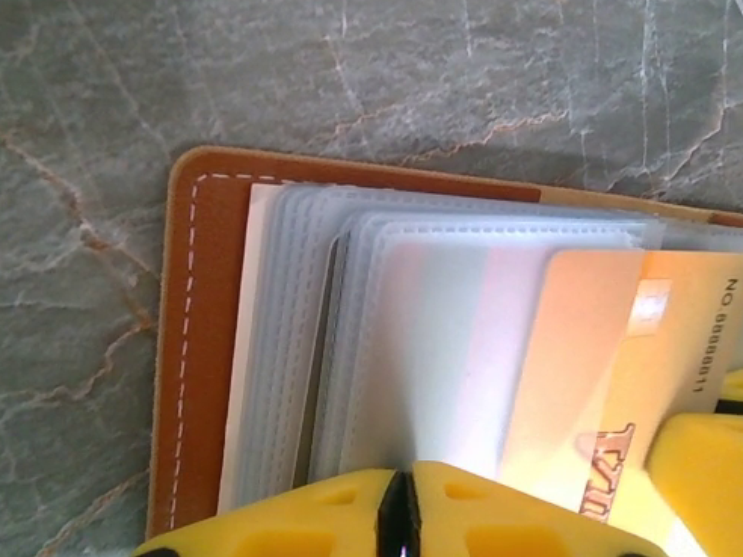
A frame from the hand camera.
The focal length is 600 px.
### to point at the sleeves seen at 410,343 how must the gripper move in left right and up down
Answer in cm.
right by 0.2, up by 2.7

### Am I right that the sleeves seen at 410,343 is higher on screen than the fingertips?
yes

